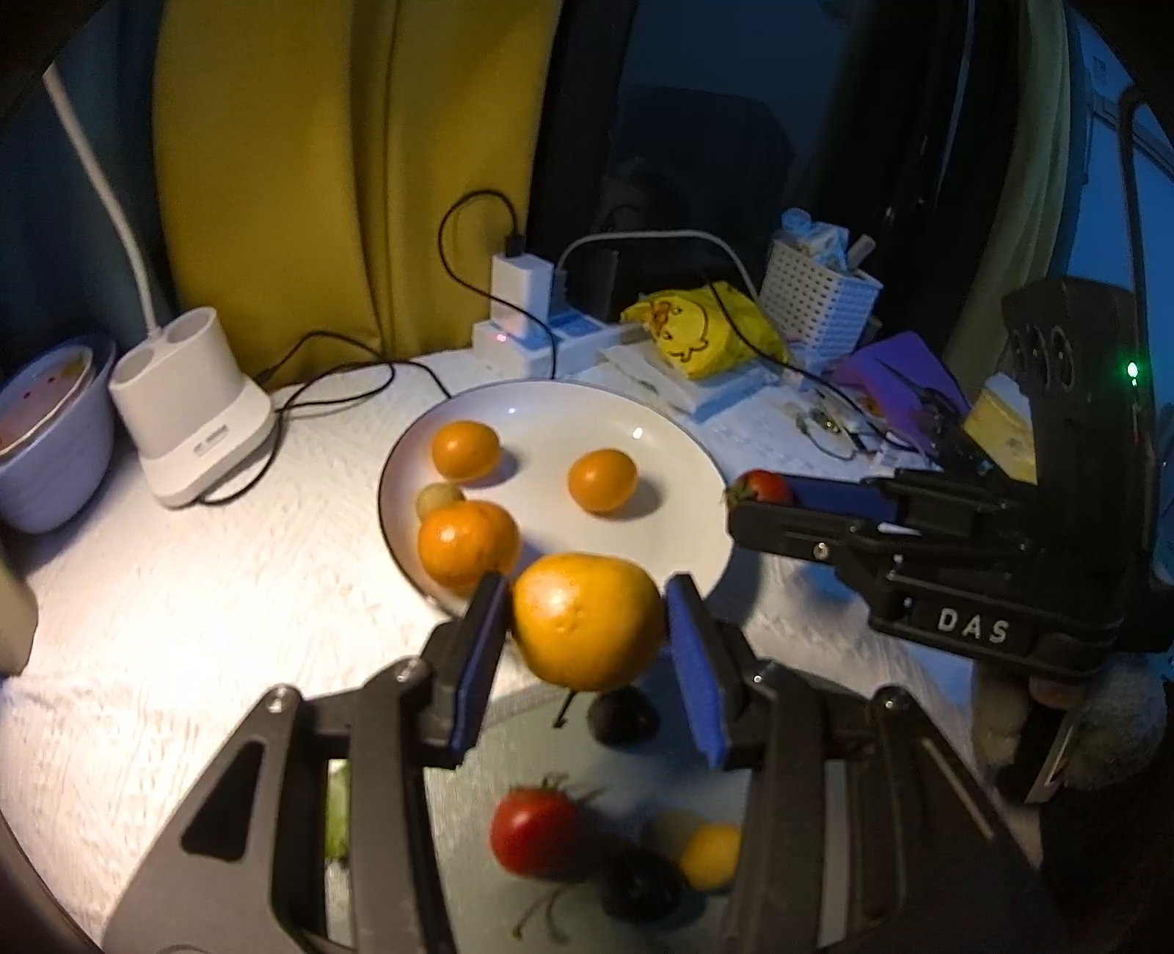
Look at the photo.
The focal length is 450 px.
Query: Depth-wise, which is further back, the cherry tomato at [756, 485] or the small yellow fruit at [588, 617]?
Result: the cherry tomato
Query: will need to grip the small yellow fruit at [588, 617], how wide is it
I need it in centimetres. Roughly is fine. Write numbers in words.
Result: four centimetres
